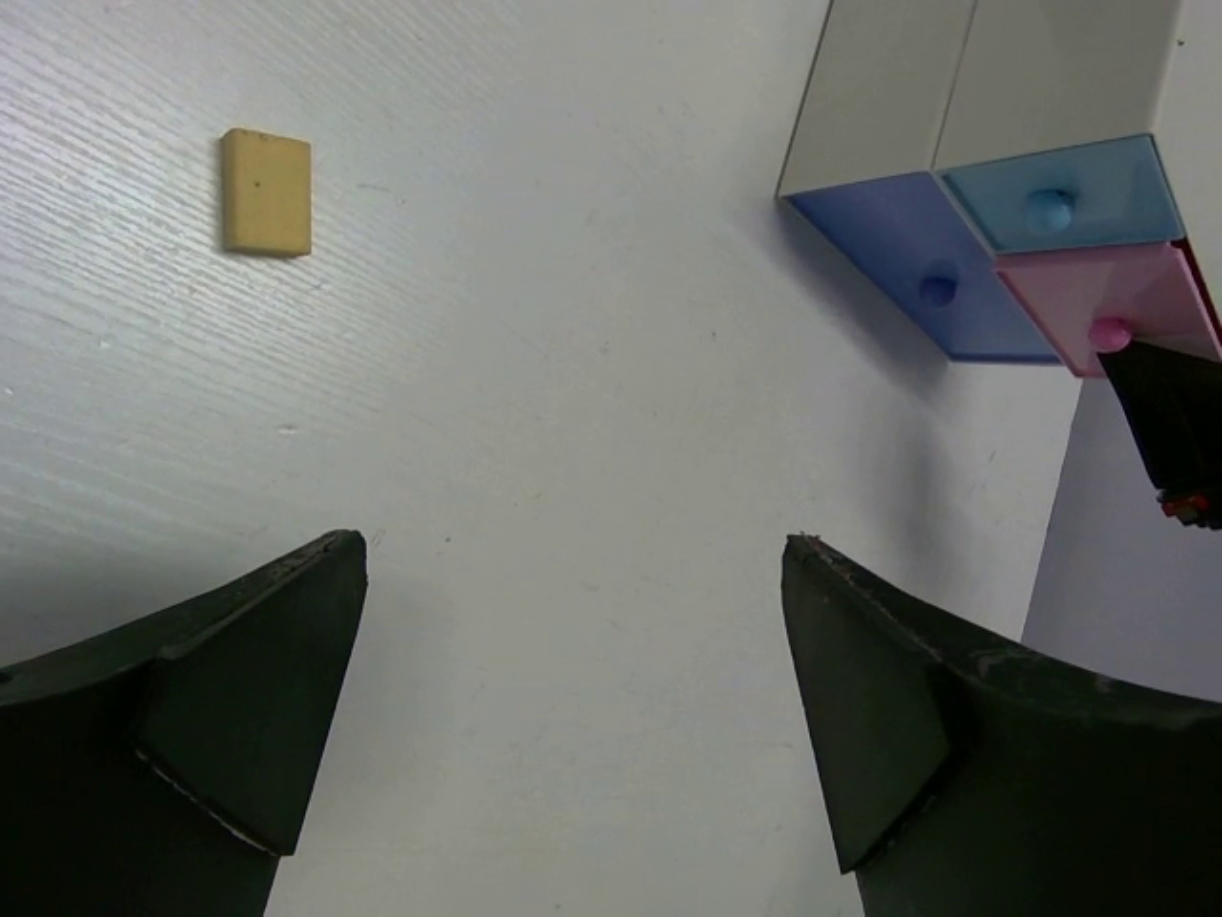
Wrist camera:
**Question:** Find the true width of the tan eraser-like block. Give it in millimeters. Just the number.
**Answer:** 23

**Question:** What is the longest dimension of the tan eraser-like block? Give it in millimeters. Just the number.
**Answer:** 34

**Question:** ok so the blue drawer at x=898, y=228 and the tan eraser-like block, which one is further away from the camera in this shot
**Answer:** blue drawer

